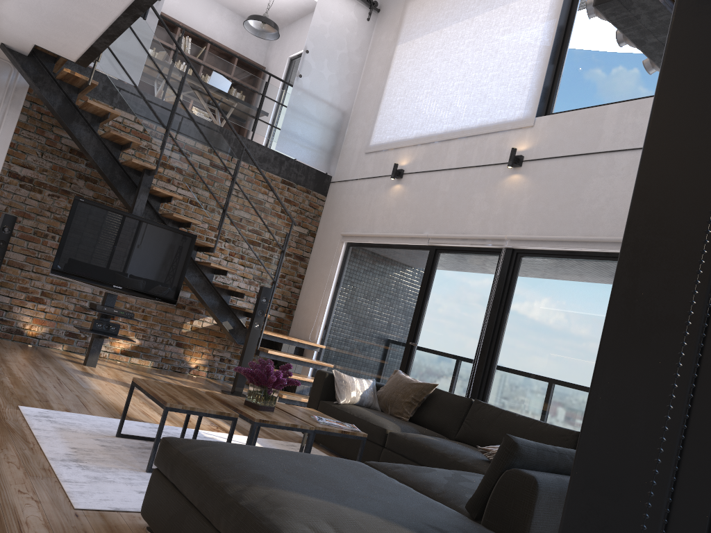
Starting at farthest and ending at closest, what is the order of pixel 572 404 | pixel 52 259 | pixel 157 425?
pixel 52 259, pixel 572 404, pixel 157 425

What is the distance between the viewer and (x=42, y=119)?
247 inches

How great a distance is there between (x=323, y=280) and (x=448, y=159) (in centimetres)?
228

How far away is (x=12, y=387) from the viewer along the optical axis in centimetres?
413

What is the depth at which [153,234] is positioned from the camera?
237 inches

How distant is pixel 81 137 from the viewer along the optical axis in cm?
606

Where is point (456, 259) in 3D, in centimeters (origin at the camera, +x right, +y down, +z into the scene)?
(101, -16, 613)

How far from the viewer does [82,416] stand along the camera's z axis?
3.83m

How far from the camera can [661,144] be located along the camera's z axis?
642 millimetres

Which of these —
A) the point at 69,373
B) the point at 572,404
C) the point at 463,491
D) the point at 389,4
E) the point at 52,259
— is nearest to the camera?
the point at 463,491

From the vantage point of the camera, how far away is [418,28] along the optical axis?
300 inches

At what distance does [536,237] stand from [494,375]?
124cm

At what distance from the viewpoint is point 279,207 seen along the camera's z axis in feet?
25.9

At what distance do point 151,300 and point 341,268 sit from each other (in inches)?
95.7

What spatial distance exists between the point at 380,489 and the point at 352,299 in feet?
16.5

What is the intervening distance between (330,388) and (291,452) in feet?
8.39

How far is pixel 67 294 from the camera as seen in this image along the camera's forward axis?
21.4 feet

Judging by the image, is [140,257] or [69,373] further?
[140,257]

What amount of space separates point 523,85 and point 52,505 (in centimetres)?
527

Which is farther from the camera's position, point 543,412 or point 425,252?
point 425,252

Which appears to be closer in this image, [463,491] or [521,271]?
[463,491]

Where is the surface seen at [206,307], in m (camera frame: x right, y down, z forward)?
(-1.68, 0.35, 6.93)

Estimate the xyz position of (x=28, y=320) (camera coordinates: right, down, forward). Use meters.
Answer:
(-3.35, 0.45, 6.31)
